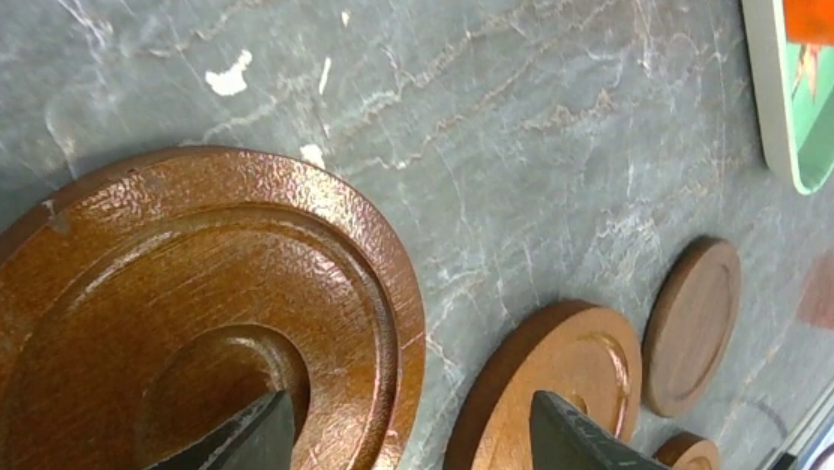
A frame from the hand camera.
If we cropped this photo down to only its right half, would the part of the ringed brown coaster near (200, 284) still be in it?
No.

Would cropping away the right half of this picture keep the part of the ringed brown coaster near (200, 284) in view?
Yes.

